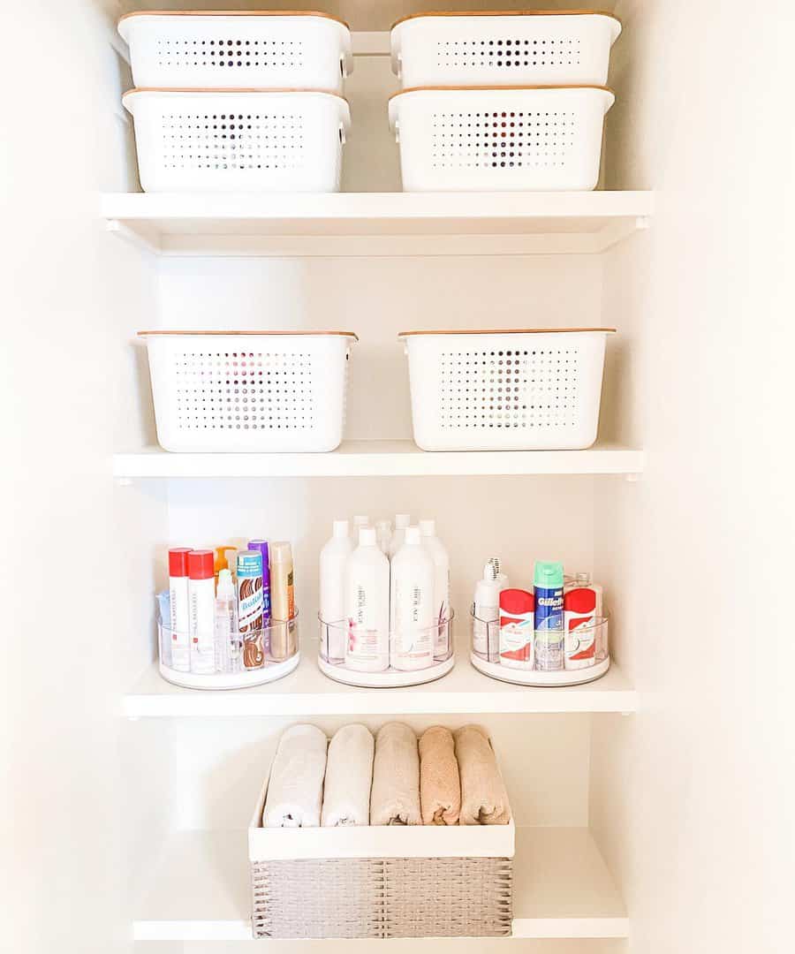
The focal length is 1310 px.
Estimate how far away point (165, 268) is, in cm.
263.3
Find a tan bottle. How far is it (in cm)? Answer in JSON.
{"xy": [282, 601], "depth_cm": 248.8}
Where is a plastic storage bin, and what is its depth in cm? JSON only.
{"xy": [380, 880], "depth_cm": 237.1}
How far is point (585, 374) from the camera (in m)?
2.330
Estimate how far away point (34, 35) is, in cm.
204.4
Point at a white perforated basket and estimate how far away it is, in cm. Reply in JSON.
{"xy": [237, 49], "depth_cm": 227.2}
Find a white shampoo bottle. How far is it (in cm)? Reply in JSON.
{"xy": [367, 607], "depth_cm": 243.0}
